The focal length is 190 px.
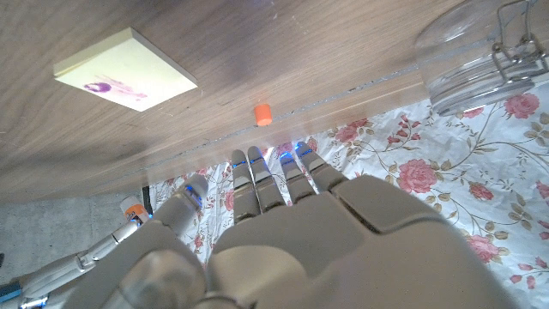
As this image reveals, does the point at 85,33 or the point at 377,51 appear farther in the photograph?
the point at 377,51

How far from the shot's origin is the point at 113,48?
0.140m

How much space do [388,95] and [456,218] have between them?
306 millimetres

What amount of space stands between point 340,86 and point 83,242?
113.5cm

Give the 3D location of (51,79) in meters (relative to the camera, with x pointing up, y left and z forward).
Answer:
(0.063, 0.188, 0.166)

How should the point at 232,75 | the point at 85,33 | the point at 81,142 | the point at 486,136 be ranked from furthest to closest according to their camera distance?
the point at 486,136
the point at 81,142
the point at 232,75
the point at 85,33

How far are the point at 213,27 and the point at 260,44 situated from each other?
0.047m

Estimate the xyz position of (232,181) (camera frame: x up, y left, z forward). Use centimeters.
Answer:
(-8.1, 14.8, 74.6)

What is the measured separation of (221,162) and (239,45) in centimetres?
60.1

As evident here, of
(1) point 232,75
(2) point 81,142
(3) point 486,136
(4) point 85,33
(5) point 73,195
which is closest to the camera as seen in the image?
(4) point 85,33

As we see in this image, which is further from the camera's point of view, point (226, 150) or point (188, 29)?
point (226, 150)

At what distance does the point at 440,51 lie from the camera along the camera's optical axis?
218mm

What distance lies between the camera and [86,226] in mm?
838

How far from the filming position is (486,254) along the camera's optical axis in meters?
0.418

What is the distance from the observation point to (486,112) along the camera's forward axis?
0.465 metres

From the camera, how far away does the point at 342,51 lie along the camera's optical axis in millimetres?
219

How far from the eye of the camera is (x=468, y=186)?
442mm

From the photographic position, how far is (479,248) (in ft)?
1.385

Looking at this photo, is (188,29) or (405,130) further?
(405,130)

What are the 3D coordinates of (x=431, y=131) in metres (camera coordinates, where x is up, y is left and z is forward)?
(0.065, -0.417, 0.498)

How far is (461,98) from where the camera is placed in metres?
0.194

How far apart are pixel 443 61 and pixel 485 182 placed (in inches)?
15.88

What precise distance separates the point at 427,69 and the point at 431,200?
35.8cm
